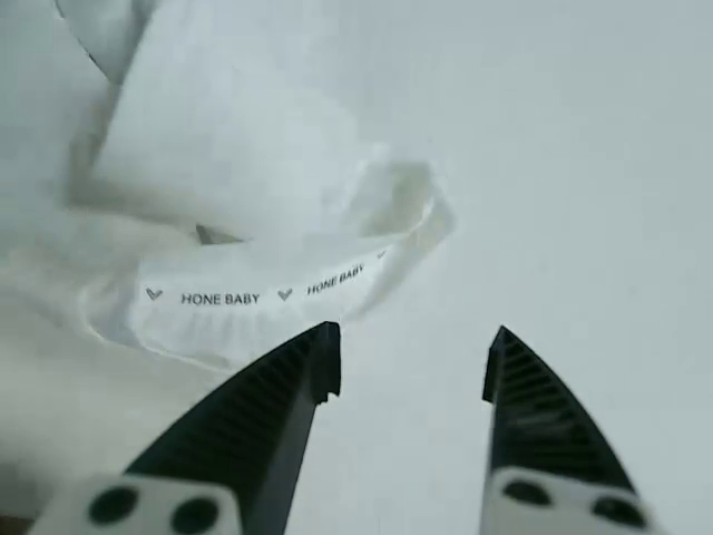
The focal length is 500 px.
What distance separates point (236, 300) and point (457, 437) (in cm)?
13.4

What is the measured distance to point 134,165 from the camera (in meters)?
0.210

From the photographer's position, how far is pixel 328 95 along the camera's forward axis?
22.8 centimetres

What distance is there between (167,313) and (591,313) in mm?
219

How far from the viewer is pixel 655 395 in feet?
0.975

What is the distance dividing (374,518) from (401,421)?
5.0 cm

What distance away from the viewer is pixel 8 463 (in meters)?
0.206

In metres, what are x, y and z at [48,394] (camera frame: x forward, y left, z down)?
(0.209, 0.133, 0.052)

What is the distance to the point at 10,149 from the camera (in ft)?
0.648

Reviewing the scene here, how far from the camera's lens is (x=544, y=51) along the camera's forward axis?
253 millimetres

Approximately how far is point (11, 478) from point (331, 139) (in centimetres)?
19.8

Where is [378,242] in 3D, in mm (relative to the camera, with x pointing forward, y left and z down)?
(242, -5, -12)

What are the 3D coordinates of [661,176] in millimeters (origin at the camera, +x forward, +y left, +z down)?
(282, -164, -51)

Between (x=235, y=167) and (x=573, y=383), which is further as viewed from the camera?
(x=573, y=383)

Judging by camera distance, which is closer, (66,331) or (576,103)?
(66,331)

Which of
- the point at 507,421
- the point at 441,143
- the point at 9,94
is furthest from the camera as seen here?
the point at 441,143

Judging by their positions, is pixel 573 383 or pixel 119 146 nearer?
pixel 119 146

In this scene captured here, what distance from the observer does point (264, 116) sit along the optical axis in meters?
0.221

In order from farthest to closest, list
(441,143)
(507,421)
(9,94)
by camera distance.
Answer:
(441,143), (9,94), (507,421)

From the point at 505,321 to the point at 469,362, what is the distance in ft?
0.095

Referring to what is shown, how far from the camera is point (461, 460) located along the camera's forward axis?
26.5cm

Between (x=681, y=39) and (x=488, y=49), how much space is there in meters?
0.118

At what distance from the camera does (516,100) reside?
0.831 feet
